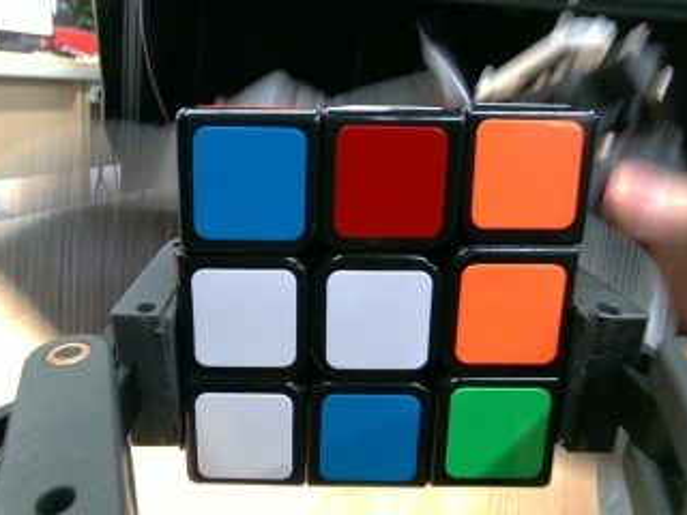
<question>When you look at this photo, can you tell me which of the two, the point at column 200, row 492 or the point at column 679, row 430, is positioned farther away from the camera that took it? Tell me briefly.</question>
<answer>The point at column 200, row 492.</answer>
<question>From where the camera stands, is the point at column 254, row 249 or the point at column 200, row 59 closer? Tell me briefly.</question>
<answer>The point at column 254, row 249 is closest.</answer>
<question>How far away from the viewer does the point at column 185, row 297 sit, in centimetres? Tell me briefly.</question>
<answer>It's 7.6 cm away.</answer>
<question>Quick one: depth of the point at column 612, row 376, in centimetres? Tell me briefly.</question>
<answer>The depth is 7.9 cm.</answer>
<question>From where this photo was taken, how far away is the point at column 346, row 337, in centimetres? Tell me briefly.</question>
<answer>7.8 cm, roughly.</answer>
